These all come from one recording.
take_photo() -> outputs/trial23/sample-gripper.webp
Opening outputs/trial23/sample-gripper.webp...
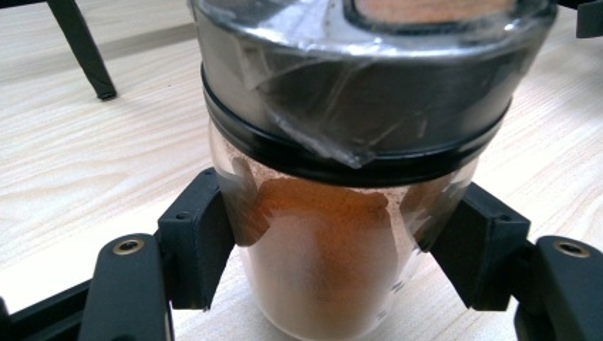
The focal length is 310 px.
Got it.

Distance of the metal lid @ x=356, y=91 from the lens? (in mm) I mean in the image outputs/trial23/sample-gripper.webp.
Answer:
48
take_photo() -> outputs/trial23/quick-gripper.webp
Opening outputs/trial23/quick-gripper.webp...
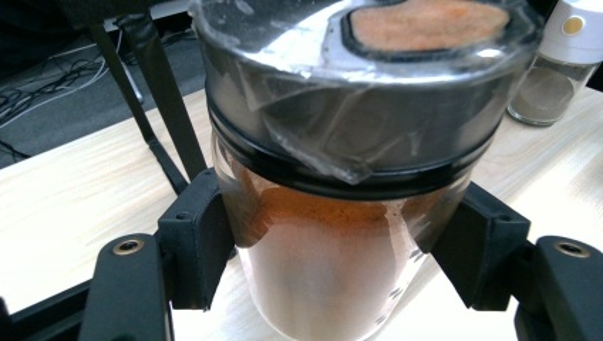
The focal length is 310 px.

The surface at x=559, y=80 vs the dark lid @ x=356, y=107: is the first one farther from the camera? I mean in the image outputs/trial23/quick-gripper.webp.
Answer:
yes
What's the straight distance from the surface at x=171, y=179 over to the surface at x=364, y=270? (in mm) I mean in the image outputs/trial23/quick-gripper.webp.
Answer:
309
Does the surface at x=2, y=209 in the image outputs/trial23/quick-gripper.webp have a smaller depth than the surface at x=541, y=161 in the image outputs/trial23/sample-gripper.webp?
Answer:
no
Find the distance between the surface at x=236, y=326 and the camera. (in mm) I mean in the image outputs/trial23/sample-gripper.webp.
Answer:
129
